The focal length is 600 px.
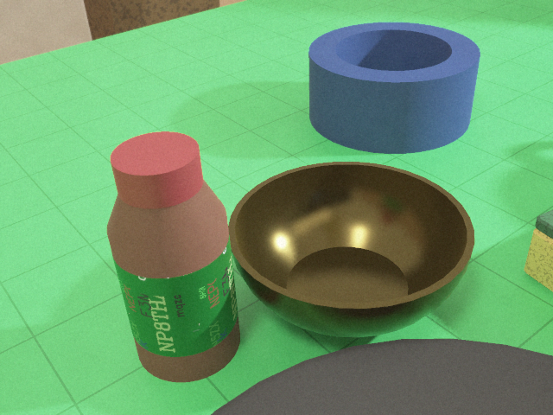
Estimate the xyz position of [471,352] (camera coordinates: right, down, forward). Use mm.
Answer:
(70, 52, 215)

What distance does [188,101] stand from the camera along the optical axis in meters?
0.457

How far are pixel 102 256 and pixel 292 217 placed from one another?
0.099 meters

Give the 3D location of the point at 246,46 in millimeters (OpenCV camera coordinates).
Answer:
(-27, -148, 551)

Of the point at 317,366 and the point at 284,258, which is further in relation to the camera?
the point at 284,258

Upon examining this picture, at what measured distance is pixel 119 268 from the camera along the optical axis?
21.4 centimetres

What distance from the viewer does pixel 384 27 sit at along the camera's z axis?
0.432 metres

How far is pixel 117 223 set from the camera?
0.679 ft

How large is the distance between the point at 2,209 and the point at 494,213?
0.276 m

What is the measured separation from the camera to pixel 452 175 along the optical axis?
13.95 inches

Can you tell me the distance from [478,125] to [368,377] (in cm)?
24.7

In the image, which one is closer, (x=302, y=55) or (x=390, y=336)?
(x=390, y=336)

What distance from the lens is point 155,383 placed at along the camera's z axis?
0.782 feet

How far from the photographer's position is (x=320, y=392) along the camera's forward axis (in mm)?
208

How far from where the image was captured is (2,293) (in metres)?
0.286

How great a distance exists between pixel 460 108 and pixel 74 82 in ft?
1.017

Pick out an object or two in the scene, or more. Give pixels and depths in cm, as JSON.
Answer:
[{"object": "bottle", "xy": [173, 258], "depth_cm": 20.3}]

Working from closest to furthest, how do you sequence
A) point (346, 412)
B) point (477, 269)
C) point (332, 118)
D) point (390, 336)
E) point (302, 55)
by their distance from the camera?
1. point (346, 412)
2. point (390, 336)
3. point (477, 269)
4. point (332, 118)
5. point (302, 55)
